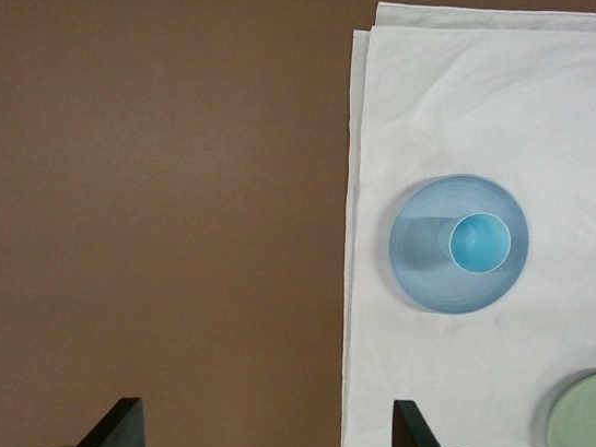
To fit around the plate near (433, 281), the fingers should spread 19.3cm.
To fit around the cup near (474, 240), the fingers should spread 9.6cm.
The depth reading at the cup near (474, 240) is 58.1cm.
